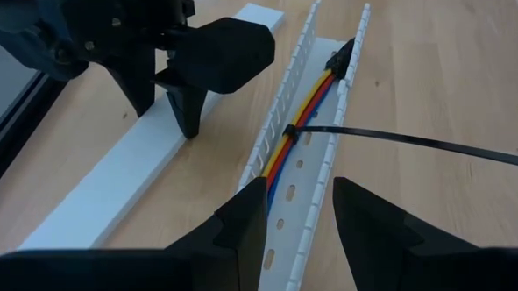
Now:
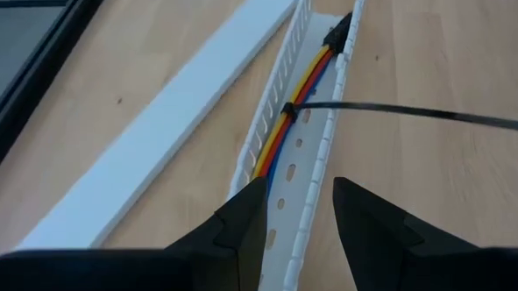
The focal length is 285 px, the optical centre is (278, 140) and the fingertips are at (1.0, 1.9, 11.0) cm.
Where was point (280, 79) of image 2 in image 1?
[283, 102]
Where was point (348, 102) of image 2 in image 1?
[348, 127]
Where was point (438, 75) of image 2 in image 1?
[437, 106]
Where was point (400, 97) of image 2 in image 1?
[400, 125]
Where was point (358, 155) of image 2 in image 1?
[357, 180]
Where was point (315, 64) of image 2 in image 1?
[317, 87]
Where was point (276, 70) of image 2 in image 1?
[280, 94]
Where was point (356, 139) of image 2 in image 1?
[355, 164]
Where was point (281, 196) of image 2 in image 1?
[281, 217]
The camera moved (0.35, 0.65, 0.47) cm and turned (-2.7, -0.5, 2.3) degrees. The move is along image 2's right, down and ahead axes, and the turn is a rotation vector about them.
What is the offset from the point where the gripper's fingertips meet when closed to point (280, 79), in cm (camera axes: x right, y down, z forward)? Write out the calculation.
In image 1: (283, 102)
Lens distortion: small
Corrected for the turn = (283, 102) rotated by (2.7, 0.5, -2.3) degrees = (284, 88)
Shift in y = 88 - 79 = 9 px, too small to triangulate
Depth ≈ 25.2 cm
Right of the camera = (x - centre x) * depth / focal length = (280 - 278) * 25.2 / 285 = 0.2 cm
Down from the camera = (y - centre y) * depth / focal length = (79 - 140) * 25.2 / 285 = -5.4 cm
Offset = (right, down, depth) - fingertips = (0.2, -5.4, 25.2) - (1.0, 1.9, 11.0) = (-0.8, -7.3, 14.2) cm
Between the fingers? no
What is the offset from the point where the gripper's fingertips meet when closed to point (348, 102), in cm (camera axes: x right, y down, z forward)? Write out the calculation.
In image 1: (348, 127)
Lens distortion: small
Corrected for the turn = (348, 127) rotated by (2.7, 0.5, -2.3) degrees = (350, 111)
Shift in y = 111 - 102 = 9 px, too small to triangulate
Depth ≈ 23.4 cm
Right of the camera = (x - centre x) * depth / focal length = (348 - 278) * 23.4 / 285 = 5.7 cm
Down from the camera = (y - centre y) * depth / focal length = (102 - 140) * 23.4 / 285 = -3.1 cm
Offset = (right, down, depth) - fingertips = (5.7, -3.1, 23.4) - (1.0, 1.9, 11.0) = (4.7, -5.0, 12.4) cm
Between the fingers? no
